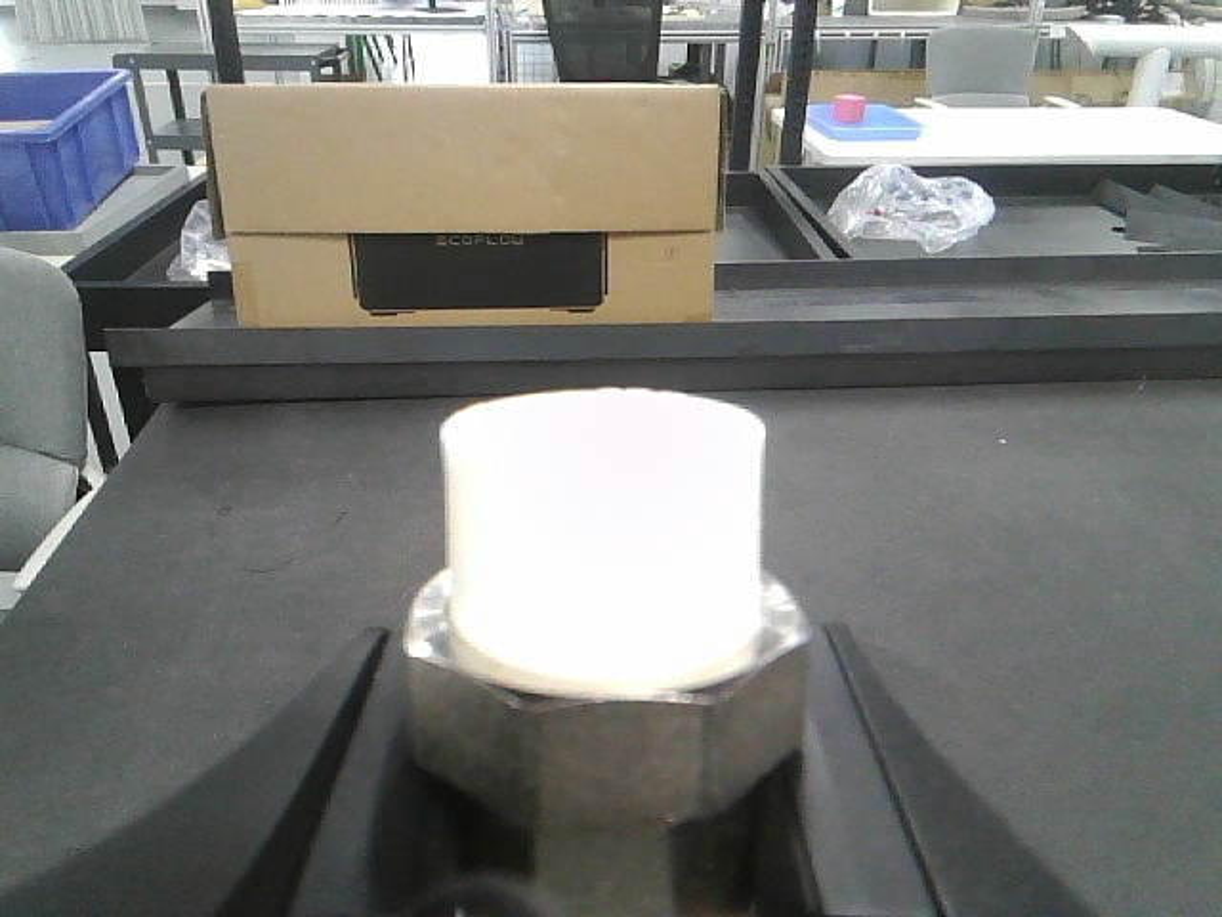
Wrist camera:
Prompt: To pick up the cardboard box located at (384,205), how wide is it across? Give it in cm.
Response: About 22 centimeters.

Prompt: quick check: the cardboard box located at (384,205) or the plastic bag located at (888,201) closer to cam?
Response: The cardboard box.

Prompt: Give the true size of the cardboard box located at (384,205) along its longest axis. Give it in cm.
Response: About 46 centimeters.

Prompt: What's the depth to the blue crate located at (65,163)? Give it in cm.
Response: About 140 centimeters.

